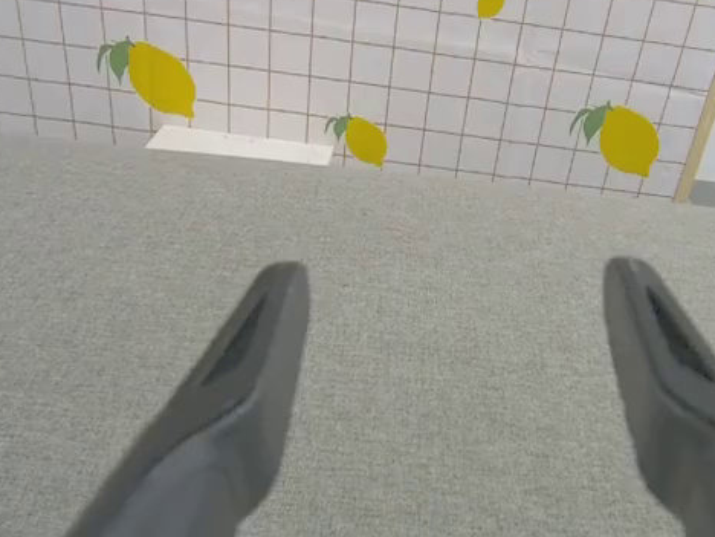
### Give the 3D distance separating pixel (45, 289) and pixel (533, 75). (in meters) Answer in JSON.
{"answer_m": 0.679}

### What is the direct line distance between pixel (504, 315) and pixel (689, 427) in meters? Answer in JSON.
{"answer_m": 0.242}

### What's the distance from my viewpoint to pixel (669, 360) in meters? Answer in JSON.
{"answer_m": 0.090}

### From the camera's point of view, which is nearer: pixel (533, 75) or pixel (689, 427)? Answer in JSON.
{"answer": "pixel (689, 427)"}

